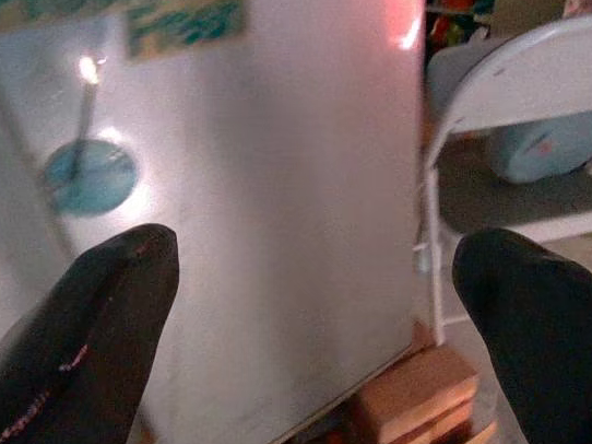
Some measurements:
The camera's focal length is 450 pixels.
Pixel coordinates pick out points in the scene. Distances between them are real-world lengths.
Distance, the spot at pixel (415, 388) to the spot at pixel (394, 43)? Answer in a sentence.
Measured in 3D, the distance from the spot at pixel (415, 388) to the spot at pixel (394, 43) is 56.5 centimetres.
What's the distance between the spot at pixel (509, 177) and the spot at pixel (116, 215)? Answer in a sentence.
From the spot at pixel (509, 177) to the spot at pixel (116, 215) it is 74.0 centimetres.
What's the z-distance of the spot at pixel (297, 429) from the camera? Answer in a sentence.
The distance from the camera to the spot at pixel (297, 429) is 69.1 centimetres.
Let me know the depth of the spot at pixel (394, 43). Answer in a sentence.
In this image, the depth of the spot at pixel (394, 43) is roughly 50.3 centimetres.
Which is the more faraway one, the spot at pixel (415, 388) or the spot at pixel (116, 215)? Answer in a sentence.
Seen from the camera, of the spot at pixel (415, 388) and the spot at pixel (116, 215) the further one is the spot at pixel (415, 388).
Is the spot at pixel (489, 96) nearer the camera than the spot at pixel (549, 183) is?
yep
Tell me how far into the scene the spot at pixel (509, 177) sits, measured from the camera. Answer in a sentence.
The distance from the camera to the spot at pixel (509, 177) comes out to 85.9 centimetres.
